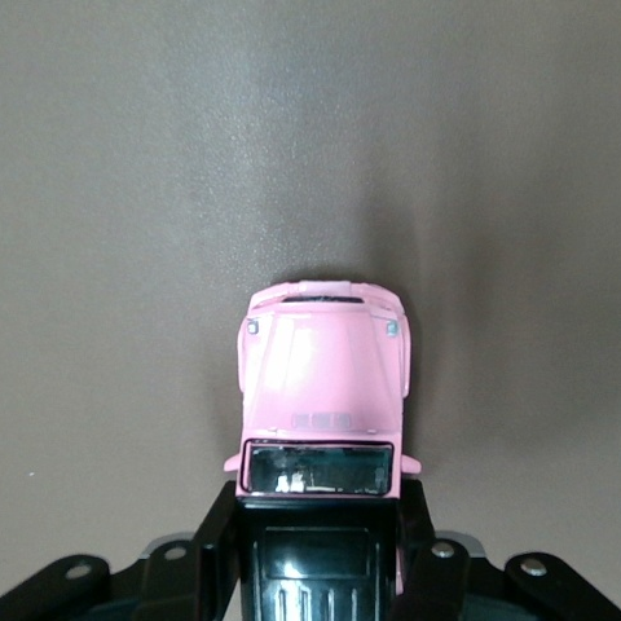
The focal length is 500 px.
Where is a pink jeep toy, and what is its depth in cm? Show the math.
Pixel: (321, 346)
Edges: (322, 494), (324, 282)
Span in the image = √((324 − 322)² + (494 − 282)²) = 212 px
Physical span ≈ 5.9 cm
Depth = focal length × physical span / span in the image = 500 × 5.9 / 212 = 13.9 cm
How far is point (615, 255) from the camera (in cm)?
16.0
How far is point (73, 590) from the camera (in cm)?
10.0
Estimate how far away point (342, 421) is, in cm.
13.5
